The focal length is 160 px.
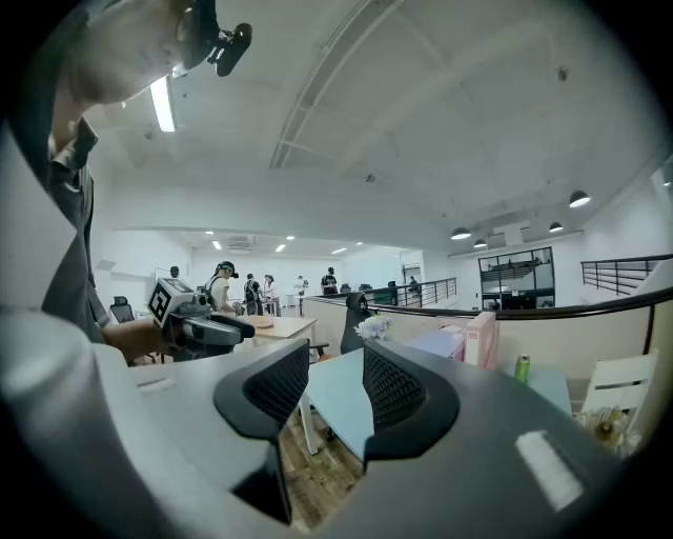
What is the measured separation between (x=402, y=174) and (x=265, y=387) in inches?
158.34

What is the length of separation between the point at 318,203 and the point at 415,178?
2.375 metres

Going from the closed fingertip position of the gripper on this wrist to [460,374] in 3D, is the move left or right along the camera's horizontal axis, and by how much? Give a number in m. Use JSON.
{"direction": "right", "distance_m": 0.057}

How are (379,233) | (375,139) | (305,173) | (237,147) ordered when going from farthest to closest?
(379,233)
(305,173)
(375,139)
(237,147)

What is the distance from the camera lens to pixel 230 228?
2.257 m

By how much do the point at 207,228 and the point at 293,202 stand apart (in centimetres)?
157.2

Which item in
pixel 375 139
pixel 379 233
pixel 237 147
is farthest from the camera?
pixel 379 233

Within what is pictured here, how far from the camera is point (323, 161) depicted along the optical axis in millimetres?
2844

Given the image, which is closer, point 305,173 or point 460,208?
point 305,173

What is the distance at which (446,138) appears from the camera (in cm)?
215.7

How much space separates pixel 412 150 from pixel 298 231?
2.750 m

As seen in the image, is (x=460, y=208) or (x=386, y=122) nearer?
(x=386, y=122)

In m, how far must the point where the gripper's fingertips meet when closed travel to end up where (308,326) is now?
2.019

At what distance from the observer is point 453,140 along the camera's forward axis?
84.96 inches

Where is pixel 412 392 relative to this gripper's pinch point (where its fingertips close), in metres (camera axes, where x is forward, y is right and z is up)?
(-0.054, 0.039, -0.002)

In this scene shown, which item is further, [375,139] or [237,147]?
[375,139]

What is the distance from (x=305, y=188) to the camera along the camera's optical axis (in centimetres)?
294.2

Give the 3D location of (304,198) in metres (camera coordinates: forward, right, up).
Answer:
(2.933, -0.653, 1.256)

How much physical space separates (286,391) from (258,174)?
10.741 ft

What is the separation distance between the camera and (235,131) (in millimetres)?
1714

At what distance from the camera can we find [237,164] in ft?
7.503

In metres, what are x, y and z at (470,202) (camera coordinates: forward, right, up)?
(3.802, 4.019, 1.821)

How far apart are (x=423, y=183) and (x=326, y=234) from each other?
2.713 m

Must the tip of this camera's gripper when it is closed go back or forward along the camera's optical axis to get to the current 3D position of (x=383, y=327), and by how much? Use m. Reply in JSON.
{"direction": "forward", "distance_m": 0.657}

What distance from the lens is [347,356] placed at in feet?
3.212

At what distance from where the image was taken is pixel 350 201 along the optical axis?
341.9cm

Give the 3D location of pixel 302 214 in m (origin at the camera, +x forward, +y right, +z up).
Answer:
(2.916, -0.679, 0.928)
